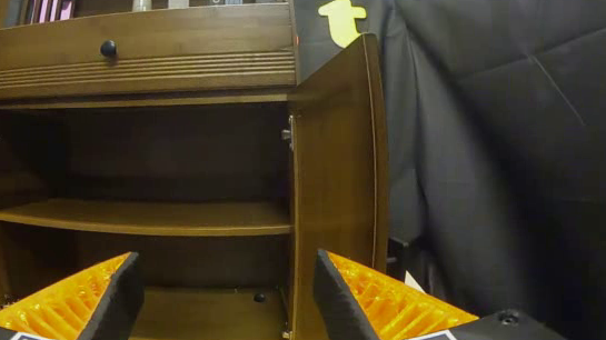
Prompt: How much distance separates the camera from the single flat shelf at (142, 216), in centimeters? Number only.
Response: 59.7

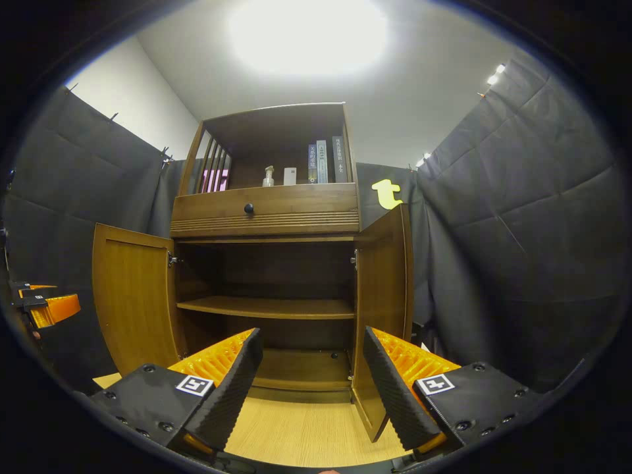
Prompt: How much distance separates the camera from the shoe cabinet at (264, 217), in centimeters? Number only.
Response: 54.3

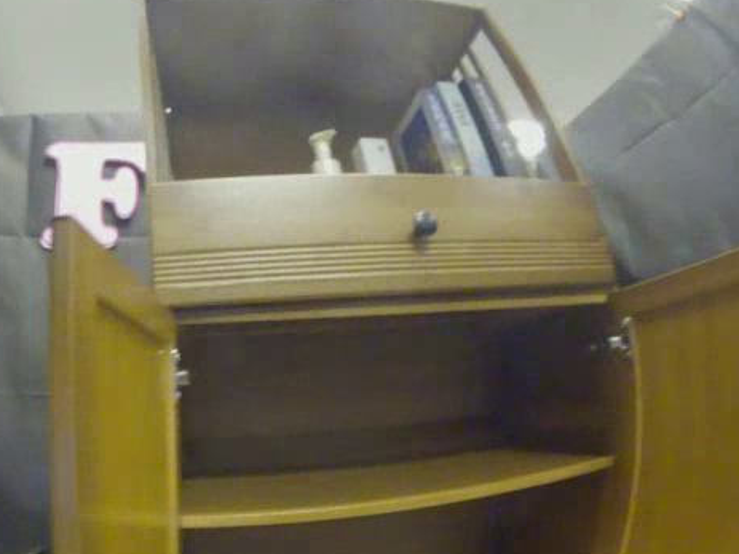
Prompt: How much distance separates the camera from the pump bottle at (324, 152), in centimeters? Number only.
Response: 90.9

